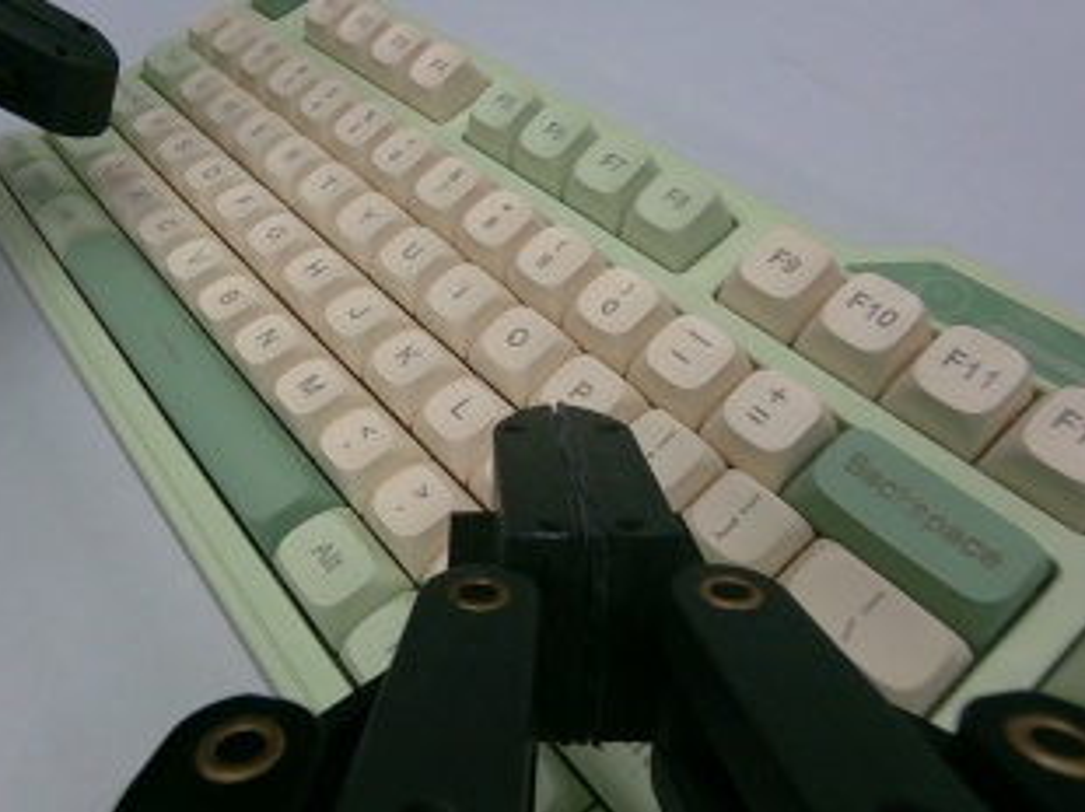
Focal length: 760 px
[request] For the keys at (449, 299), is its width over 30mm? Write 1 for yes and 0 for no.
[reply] 0
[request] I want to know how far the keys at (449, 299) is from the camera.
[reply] 16.5cm
